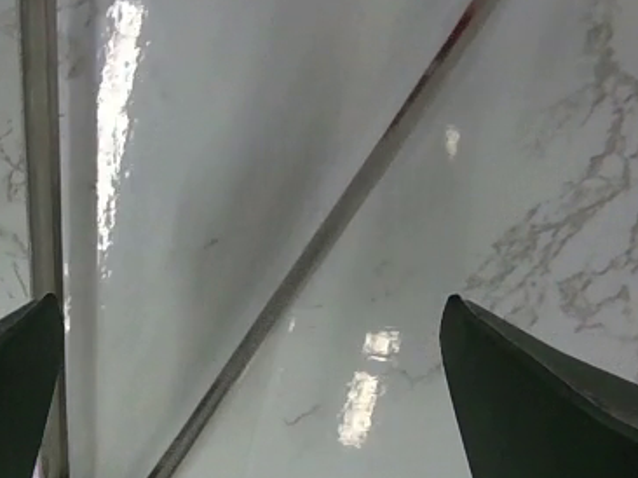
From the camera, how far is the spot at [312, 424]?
about 214 mm

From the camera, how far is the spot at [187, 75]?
about 187 mm

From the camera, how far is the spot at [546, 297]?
about 203 mm

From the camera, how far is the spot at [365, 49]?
about 185 mm

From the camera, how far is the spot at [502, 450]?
about 119 mm

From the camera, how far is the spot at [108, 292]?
about 203 mm

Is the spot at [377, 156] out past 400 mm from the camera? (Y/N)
N

